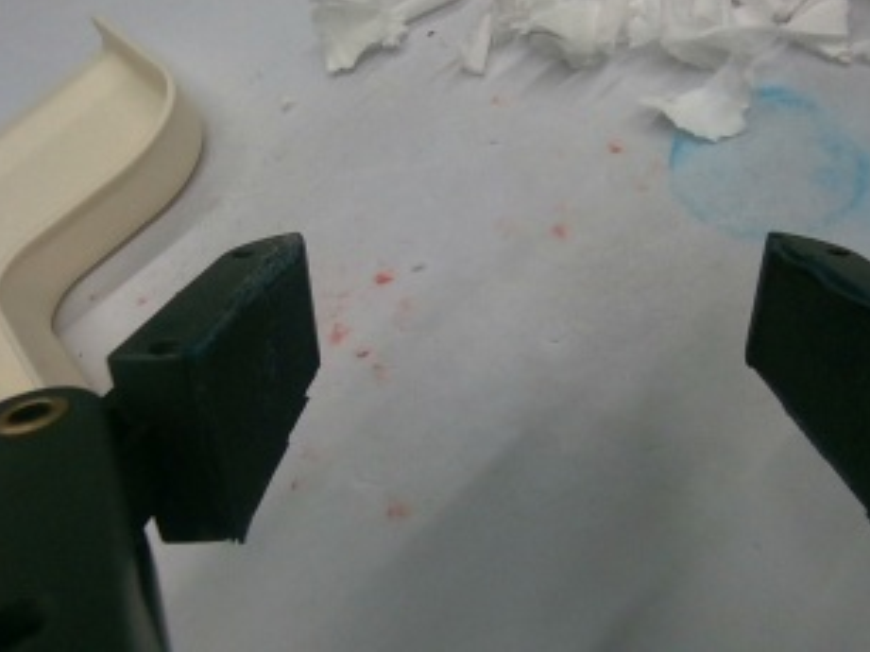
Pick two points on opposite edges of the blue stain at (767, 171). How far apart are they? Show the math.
Real size: about 4.2 cm
Edges: (695, 213), (840, 130)
Apparent size = sqrt((840 - 695)^2 + (213 - 130)^2) = 167 px
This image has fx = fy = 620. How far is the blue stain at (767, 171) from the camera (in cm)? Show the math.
Depth = focal length * real size / apparent size = 620 * 4.2 / 167 = 15.6 cm
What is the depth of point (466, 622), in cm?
11.1
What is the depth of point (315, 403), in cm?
14.1
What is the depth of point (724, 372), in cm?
12.5
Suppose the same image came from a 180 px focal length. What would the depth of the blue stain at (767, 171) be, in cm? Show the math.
Depth = focal length * real size / apparent size = 180 * 4.2 / 167 = 4.5 cm
